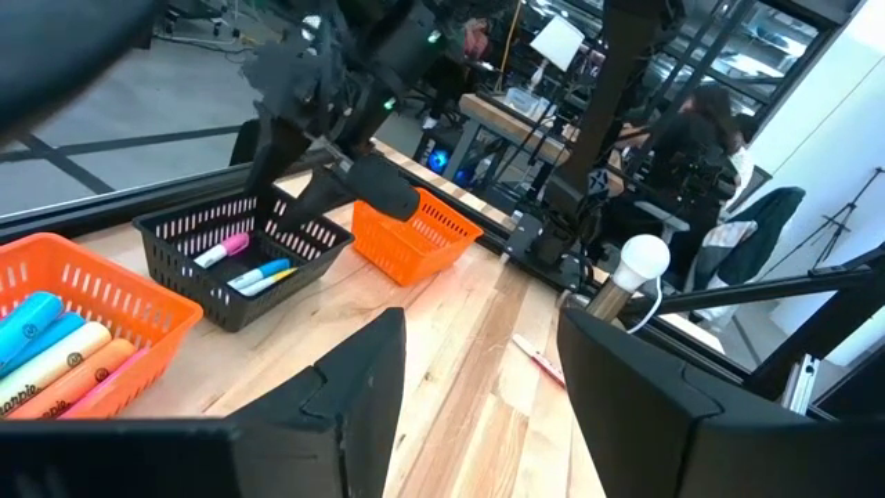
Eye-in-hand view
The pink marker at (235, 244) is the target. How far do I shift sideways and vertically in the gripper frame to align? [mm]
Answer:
Left by 209mm; down by 80mm
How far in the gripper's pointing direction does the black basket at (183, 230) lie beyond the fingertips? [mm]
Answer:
Approx. 257mm
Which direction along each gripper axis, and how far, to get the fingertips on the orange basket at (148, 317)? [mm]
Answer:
Left by 200mm; down by 80mm; forward by 155mm
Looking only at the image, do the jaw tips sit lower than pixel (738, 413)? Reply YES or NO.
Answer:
NO
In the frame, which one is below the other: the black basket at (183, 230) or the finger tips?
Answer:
The finger tips
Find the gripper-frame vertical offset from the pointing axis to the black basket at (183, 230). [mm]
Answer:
Down by 53mm
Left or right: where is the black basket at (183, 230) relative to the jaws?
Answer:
Left
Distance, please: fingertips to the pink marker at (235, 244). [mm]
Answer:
Approx. 375mm
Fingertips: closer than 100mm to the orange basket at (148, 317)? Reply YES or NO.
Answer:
NO
